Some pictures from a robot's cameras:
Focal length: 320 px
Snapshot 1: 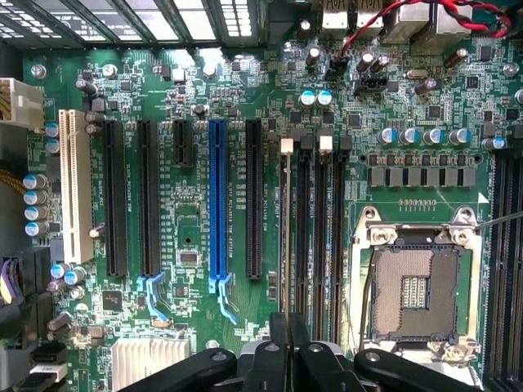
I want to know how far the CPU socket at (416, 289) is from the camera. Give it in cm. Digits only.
19.2

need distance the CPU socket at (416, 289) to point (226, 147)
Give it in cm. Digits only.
14.2

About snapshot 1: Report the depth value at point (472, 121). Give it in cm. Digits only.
18.5

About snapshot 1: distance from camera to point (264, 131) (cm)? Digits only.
18.9

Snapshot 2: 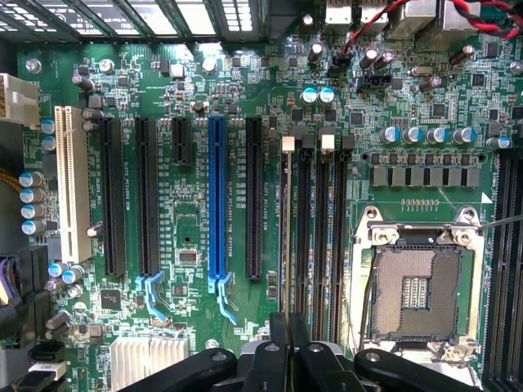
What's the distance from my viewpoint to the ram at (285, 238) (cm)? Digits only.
18.7

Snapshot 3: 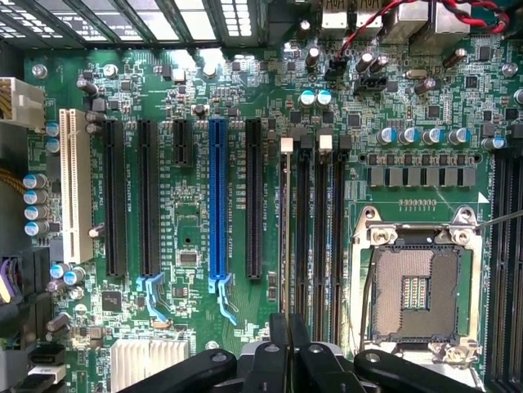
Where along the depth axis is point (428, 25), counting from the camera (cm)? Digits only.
15.9

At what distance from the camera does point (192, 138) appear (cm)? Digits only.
18.8

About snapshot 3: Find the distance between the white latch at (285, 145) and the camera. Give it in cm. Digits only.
17.6

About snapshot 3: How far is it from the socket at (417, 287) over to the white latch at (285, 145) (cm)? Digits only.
11.5

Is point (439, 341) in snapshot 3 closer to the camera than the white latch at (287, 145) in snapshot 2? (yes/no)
No

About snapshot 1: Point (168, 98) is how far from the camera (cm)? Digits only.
18.8

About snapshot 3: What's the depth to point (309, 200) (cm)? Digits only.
19.0

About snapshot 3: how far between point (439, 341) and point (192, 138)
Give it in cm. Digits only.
19.1

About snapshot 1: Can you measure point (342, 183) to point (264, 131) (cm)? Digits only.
5.5

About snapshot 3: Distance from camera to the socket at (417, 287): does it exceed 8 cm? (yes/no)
Yes

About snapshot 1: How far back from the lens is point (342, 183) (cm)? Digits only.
18.8

